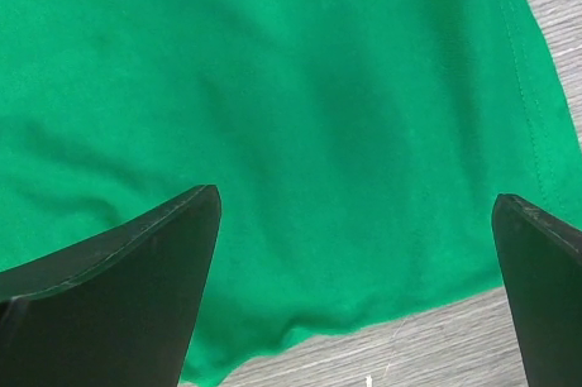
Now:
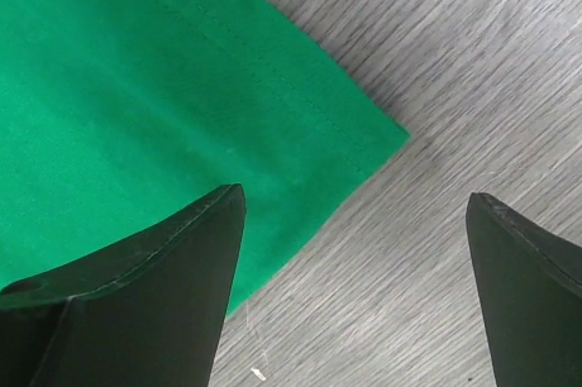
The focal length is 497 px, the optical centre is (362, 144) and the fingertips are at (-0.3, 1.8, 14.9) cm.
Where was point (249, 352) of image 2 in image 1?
[377, 360]
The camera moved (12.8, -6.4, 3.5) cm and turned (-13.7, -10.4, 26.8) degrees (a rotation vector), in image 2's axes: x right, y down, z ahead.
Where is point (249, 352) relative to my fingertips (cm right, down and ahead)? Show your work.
Match in image 1: (377, 360)
Lens distortion: small
With the camera's turn undone = (377, 360) rotated by (13.7, 10.4, -26.8) degrees = (529, 190)
Parallax in x = 529 - 249 = 280 px
Pixels from centre = 529 - 362 = 167 px
Depth = (focal length * move right - pixels from centre * move ahead) / parallax = (497 * 12.8 - 167 * 3.5) / 280 = (6361.6 - 584.5) / 280 = 5777.1 / 280 = 20.6 cm
Right of the camera = (x - centre x) * depth / focal length = (249 - 362) * 20.6 / 497 = -4.7 cm
Down from the camera = (y - centre y) * depth / focal length = (352 - 144) * 20.6 / 497 = 8.6 cm
Offset = (right, down, depth) - fingertips = (-4.7, 8.6, 20.6) - (-0.3, 1.8, 14.9) = (-4.4, 6.8, 5.7) cm
Between the fingers? no
